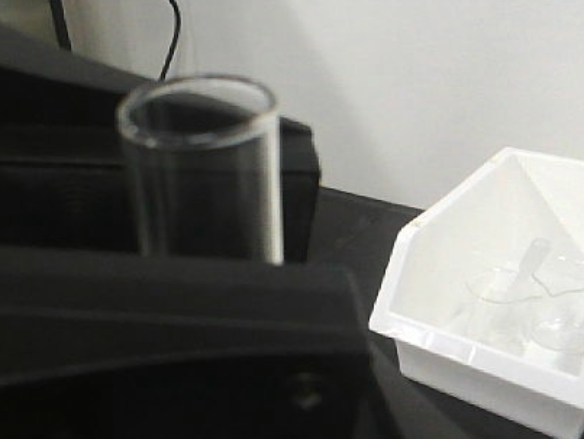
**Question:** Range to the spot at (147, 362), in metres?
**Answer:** 0.069 m

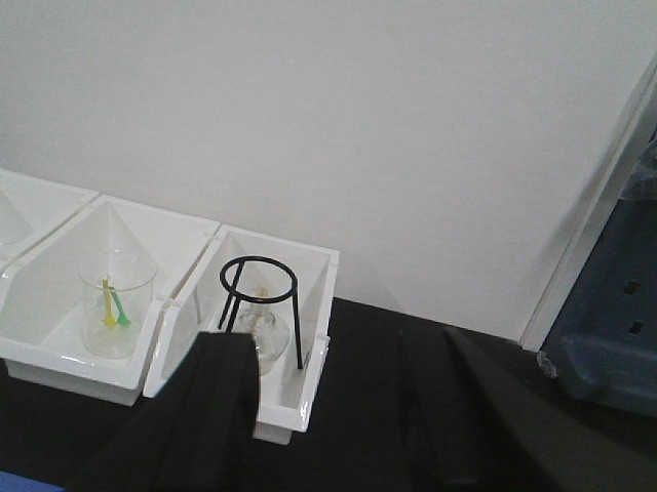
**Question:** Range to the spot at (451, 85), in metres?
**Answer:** 0.610 m

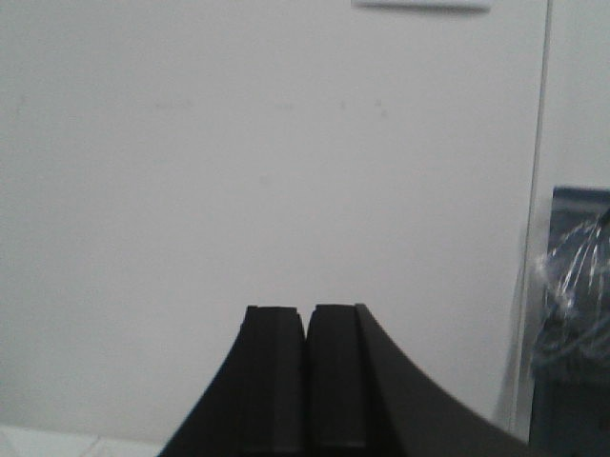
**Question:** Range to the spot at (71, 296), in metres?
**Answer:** 0.827 m

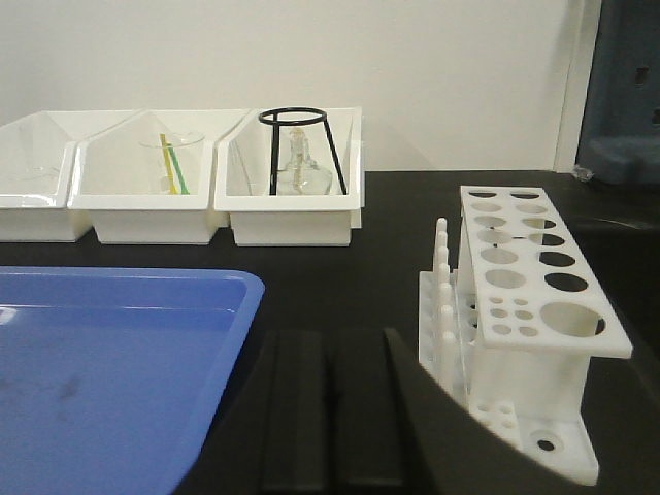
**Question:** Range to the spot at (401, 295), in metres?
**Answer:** 0.476 m

